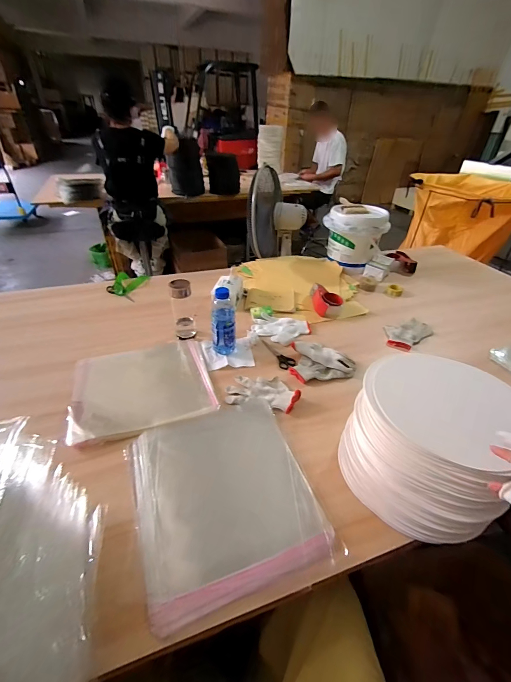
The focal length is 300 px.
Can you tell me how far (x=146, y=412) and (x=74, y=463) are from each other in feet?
0.751

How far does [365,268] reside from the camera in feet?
4.357

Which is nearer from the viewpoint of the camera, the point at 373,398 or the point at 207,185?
the point at 373,398

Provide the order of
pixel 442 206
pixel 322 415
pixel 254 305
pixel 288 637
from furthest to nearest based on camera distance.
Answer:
1. pixel 442 206
2. pixel 254 305
3. pixel 322 415
4. pixel 288 637

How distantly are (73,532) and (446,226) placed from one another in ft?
8.135

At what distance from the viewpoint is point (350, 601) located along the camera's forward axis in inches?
20.68

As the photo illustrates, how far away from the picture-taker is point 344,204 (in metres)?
1.340

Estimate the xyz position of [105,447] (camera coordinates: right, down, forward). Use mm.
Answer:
(-324, 230, 653)

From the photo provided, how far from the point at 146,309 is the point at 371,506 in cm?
95.4

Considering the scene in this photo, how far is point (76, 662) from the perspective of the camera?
376mm

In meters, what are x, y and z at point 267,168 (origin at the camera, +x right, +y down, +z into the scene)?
(0.055, -0.783, 1.372)

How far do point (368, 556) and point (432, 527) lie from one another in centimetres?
11.6

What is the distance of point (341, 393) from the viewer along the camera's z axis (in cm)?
79.9

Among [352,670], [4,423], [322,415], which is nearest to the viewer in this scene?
[4,423]

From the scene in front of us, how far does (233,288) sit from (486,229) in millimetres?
1938

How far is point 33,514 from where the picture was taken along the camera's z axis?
15.24 inches

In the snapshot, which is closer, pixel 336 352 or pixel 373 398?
pixel 373 398

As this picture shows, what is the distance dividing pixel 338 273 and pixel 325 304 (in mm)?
307

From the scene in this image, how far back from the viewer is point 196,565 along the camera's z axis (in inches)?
19.74

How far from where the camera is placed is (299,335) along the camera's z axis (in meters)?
0.984

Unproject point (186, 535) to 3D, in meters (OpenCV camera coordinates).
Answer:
(-0.121, 0.341, 0.532)

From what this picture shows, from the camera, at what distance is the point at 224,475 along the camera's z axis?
611 millimetres
